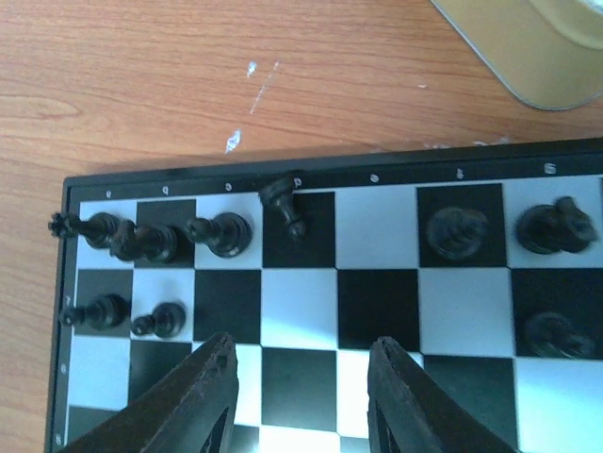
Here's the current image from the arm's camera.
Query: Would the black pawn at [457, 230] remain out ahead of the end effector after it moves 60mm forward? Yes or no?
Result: No.
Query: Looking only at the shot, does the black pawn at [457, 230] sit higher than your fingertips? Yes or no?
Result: Yes.
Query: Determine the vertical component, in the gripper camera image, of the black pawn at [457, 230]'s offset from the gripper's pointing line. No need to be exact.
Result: Up: 11mm.
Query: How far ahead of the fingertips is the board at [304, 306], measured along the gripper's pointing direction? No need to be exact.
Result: Approx. 47mm.
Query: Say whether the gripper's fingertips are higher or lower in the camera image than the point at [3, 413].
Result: Higher.
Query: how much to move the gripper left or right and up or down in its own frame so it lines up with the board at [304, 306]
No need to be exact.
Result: Left: 1mm; down: 25mm.
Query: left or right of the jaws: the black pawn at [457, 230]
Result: Right.
